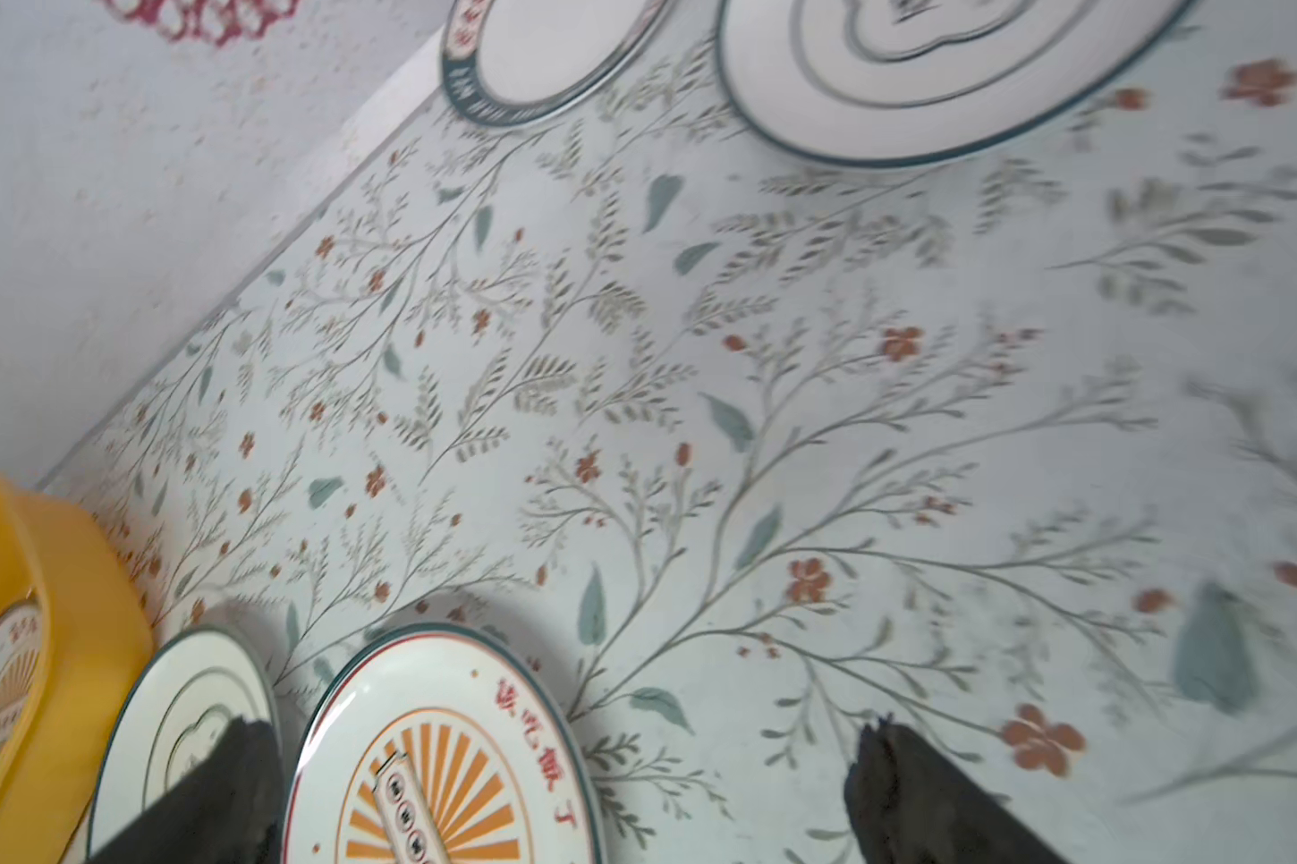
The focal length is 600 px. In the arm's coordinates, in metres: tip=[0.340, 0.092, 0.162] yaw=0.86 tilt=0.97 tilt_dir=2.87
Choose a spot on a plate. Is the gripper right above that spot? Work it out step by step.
Plate: pixel (917, 20)
Spot straight below the gripper: (800, 708)
Error right in the picture ~ 0.086 m
Error up in the picture ~ 0.250 m
Picture right, in the arm's axes = (cos(yaw), sin(yaw)) = (cos(0.86), sin(0.86)) = (0.652, 0.758)
Picture up, in the arm's axes = (-sin(yaw), cos(yaw)) = (-0.758, 0.652)
Move = error right * picture right + error up * picture up = 0.086 * (0.652, 0.758) + 0.250 * (-0.758, 0.652) = (-0.133, 0.228) m
Target = tip + move = (0.340, 0.092) + (-0.133, 0.228) = (0.207, 0.320) m
Distance to move = sqrt((-0.133)**2 + 0.228**2) = 0.264 m
Lined up (within 0.02 m)? 0.264 >= 0.02, so no
